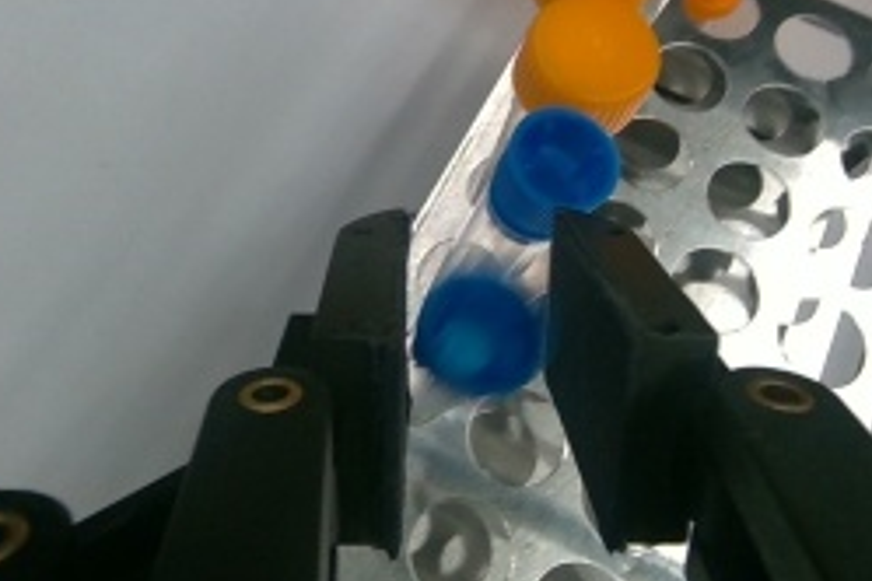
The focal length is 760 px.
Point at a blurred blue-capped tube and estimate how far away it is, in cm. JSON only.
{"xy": [478, 334], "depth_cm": 9.3}
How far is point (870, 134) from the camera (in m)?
0.17
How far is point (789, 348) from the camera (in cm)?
15.4
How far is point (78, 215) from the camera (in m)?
0.24
